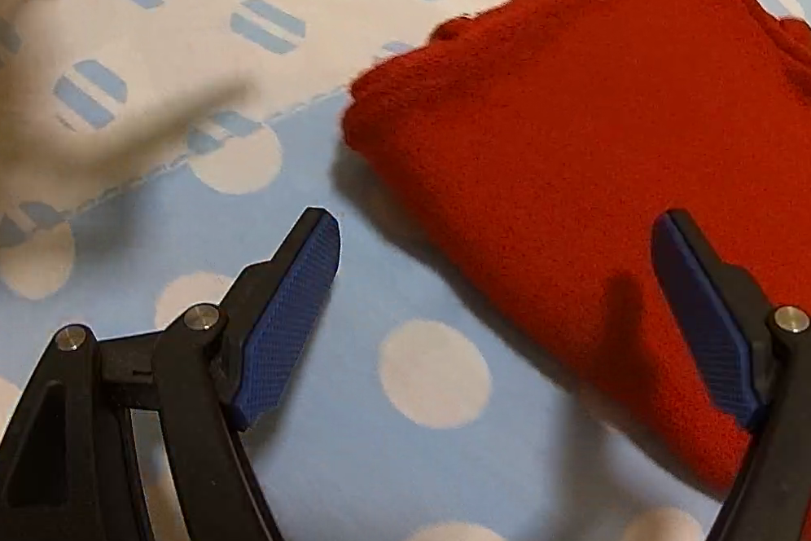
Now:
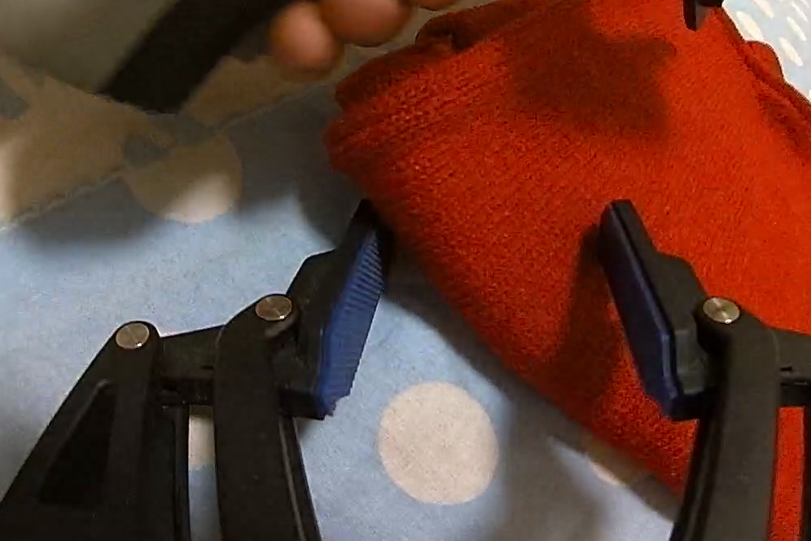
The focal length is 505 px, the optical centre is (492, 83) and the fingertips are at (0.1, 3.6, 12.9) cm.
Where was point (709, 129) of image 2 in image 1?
[731, 106]
